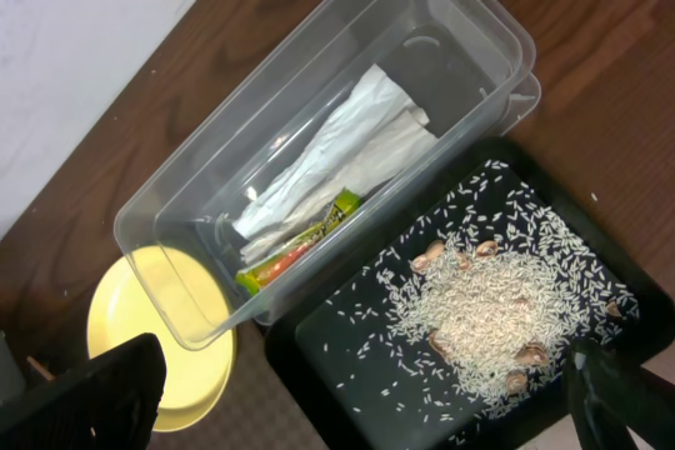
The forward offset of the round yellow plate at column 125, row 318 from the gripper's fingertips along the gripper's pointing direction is 287 mm.
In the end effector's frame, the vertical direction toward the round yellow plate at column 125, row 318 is down.
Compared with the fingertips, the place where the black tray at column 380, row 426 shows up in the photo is lower.
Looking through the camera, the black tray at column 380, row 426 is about 355 mm away.
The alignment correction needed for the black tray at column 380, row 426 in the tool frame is 18 mm right and 239 mm down.
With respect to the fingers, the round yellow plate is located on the left.
